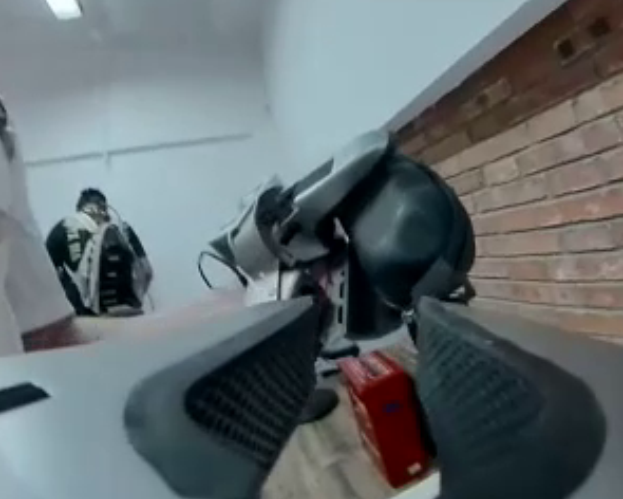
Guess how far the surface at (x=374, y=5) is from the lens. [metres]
Approximately 0.682 m.
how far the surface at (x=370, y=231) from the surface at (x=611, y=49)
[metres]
0.524 m
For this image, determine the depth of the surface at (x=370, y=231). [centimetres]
19.6 cm, roughly.
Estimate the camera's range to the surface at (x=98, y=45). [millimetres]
Maybe 2291 mm.
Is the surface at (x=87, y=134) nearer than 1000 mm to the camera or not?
no
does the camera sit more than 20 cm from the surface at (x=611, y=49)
yes
